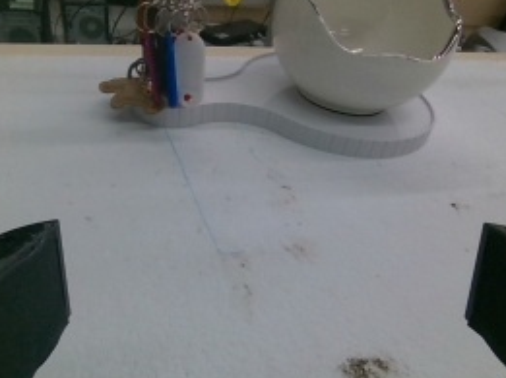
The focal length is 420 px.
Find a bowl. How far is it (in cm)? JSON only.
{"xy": [365, 35], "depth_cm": 36.5}
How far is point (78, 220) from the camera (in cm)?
22.3
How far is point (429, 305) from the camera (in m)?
0.210
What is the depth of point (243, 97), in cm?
32.6
